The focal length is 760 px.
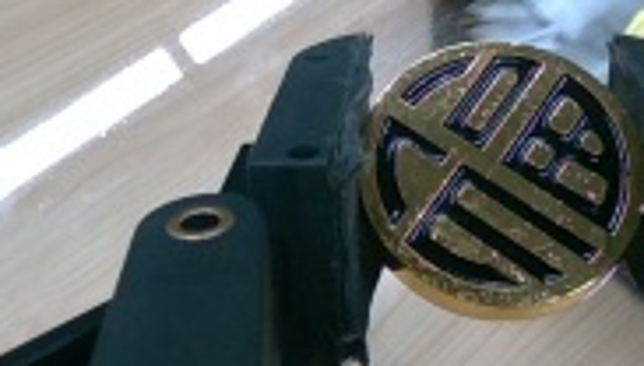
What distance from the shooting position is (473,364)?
25.9 centimetres

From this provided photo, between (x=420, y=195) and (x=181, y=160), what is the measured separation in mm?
232

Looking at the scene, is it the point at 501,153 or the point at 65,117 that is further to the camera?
the point at 65,117

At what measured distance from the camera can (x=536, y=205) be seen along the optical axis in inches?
3.54

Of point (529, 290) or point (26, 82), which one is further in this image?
point (26, 82)

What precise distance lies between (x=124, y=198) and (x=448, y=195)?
0.767 feet

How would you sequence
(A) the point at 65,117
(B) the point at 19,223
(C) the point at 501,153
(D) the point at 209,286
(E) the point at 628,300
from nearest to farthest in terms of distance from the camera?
(D) the point at 209,286 < (C) the point at 501,153 < (E) the point at 628,300 < (B) the point at 19,223 < (A) the point at 65,117

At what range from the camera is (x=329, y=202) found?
7.9cm

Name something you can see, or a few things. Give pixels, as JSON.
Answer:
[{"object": "transparent plastic lid", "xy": [12, 51]}]

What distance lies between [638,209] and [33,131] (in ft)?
0.940

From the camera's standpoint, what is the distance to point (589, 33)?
0.271 meters

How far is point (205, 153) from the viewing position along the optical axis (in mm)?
315

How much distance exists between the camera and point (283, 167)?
7.9 cm

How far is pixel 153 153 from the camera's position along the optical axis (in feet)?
1.042

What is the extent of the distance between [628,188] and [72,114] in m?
0.281

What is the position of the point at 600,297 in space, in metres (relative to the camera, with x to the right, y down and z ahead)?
(0.100, 0.041, 0.265)

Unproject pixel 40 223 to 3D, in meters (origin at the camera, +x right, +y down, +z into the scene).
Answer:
(-0.104, 0.014, 0.306)

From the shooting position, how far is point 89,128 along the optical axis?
0.328 m
